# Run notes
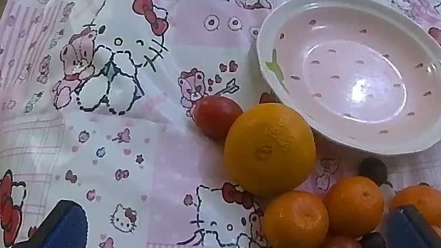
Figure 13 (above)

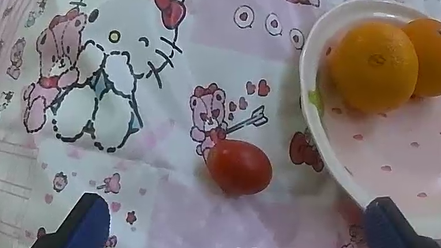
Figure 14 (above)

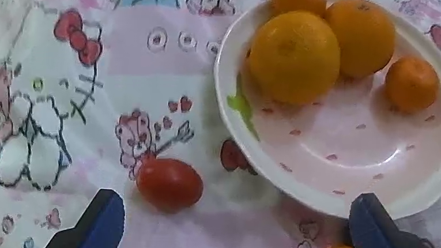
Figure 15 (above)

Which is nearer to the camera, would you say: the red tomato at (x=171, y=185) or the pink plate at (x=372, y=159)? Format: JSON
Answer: {"result": "red tomato"}
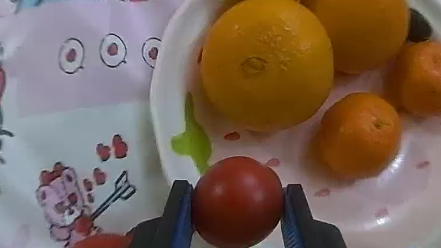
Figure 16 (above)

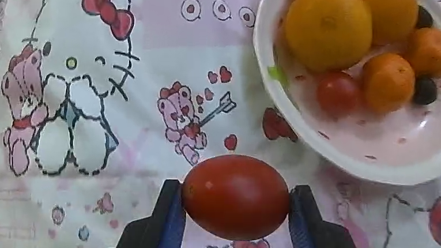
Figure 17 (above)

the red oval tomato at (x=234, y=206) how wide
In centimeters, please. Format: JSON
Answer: {"result_cm": 3.6}
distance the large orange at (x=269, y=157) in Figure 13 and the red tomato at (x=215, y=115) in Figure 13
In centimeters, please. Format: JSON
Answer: {"result_cm": 5.7}
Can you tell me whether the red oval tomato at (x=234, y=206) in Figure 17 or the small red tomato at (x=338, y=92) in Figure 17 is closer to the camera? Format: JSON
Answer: {"result": "red oval tomato"}
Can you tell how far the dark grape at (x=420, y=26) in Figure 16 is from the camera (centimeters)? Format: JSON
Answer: {"result_cm": 18.8}
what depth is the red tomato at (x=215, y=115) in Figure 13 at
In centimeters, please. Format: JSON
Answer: {"result_cm": 25.7}
